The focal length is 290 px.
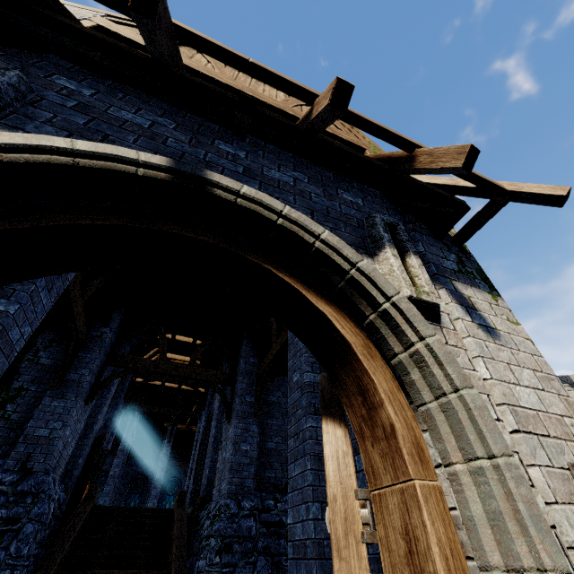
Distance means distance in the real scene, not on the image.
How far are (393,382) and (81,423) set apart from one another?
10.5 m

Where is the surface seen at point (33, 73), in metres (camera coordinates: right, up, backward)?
(-2.21, 1.87, -2.50)

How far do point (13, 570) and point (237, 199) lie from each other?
8818 millimetres

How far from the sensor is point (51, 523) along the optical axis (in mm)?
7617

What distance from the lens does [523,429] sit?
6.26ft

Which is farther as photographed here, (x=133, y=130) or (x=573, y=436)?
(x=133, y=130)

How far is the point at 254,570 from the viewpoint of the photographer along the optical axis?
688cm

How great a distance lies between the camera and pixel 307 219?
215cm

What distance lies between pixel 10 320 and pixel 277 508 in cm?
795

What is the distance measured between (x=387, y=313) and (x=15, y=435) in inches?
388

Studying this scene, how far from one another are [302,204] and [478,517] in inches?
100

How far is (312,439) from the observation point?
4.41m

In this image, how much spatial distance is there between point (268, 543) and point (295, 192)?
8752mm

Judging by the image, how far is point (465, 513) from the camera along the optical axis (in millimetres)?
1384

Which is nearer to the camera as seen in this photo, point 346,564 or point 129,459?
point 346,564

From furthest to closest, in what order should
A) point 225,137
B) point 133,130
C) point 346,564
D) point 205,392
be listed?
1. point 205,392
2. point 225,137
3. point 133,130
4. point 346,564

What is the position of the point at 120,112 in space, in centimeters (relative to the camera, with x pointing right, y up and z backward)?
(-153, 161, -264)

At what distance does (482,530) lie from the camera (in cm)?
131

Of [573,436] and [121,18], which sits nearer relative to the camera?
[573,436]

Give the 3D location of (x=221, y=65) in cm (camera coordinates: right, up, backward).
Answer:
(-117, 398, -514)

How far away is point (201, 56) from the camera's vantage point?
16.8 ft

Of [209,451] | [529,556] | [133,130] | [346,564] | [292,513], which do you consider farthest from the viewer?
[209,451]

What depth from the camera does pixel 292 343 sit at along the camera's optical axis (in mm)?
6121
